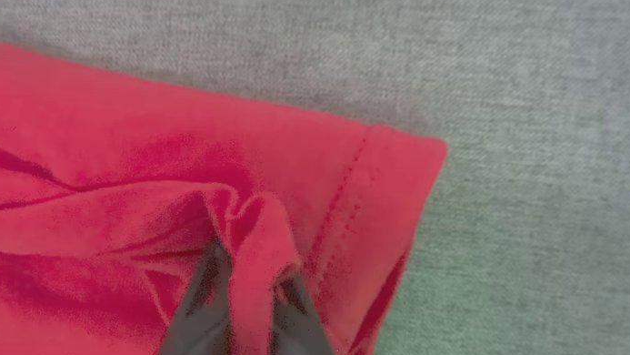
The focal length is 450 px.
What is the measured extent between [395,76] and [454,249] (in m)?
0.046

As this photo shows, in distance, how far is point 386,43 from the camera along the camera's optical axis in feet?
0.381

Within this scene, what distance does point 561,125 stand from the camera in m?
0.118

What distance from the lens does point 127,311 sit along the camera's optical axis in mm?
112

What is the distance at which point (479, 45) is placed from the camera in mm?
117

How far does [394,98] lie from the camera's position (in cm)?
11.7

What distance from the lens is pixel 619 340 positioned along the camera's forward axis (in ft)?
0.399

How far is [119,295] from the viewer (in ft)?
0.368

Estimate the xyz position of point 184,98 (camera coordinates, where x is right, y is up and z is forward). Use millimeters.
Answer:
(-32, 19, 105)

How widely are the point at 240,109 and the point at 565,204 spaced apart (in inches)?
3.21

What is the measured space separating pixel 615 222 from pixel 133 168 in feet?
0.382

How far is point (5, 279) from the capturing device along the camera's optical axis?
112 mm

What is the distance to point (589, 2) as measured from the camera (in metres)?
0.117

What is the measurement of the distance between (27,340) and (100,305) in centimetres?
2.5

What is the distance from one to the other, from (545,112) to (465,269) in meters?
0.043

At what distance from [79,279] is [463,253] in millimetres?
100

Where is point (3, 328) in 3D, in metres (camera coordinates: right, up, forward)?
(-0.086, -0.042, 0.112)

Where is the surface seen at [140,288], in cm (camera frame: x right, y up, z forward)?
(-4.5, -2.9, 11.1)
